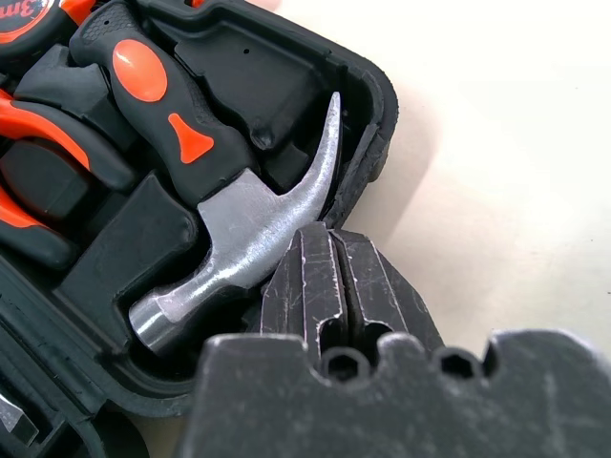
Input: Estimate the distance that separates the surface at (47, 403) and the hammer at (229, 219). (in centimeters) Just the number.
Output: 7.9
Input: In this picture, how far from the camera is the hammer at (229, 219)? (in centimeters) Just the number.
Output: 12.3
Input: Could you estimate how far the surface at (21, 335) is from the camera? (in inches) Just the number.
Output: 4.9
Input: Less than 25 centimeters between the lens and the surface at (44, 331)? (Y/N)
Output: Y.
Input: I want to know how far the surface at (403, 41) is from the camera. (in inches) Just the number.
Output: 6.0
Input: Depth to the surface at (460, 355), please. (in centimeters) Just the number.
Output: 5.4
